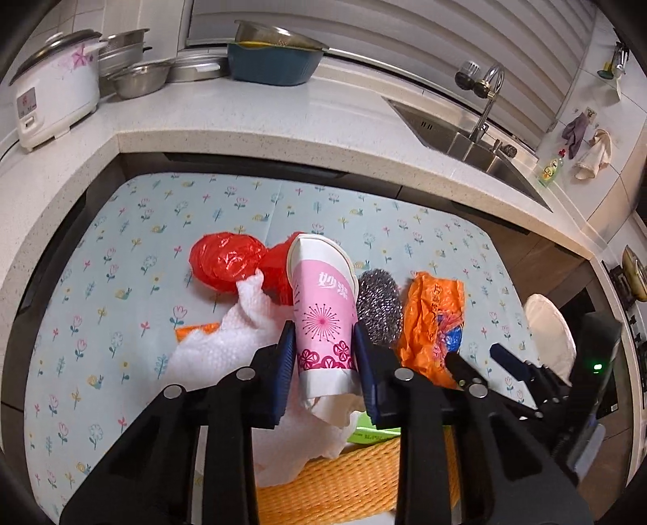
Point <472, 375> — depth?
15.5 cm
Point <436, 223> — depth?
38.3 cm
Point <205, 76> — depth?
46.0 cm
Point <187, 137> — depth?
29.0 cm
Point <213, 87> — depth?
43.2 cm
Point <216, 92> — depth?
40.7 cm
